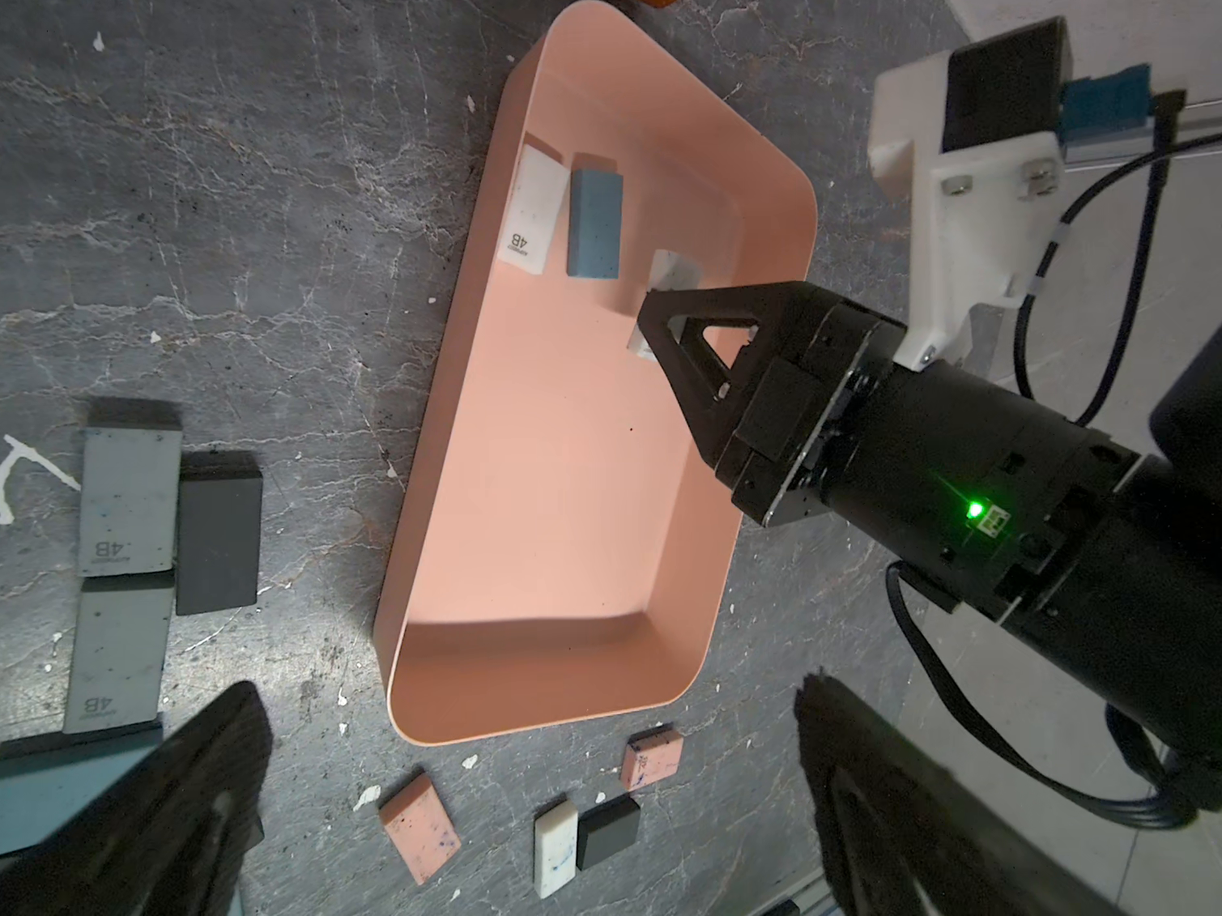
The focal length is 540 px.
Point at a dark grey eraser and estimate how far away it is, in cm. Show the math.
Location: (221, 499)
Opposite edges: (217, 610), (221, 472)
Size in the image = √((221 − 217)² + (610 − 472)²) = 138 px
Real size ≈ 4.6 cm
Distance from the camera = focal length × real size ÷ size in the image = 540 × 4.6 ÷ 138 = 18.0 cm
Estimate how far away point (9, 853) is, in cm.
16.7
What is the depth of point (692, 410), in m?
0.191
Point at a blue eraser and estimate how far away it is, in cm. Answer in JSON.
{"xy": [593, 185], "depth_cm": 24.0}
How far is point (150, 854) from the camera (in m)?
0.068
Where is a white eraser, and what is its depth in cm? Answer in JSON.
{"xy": [539, 192], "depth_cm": 22.7}
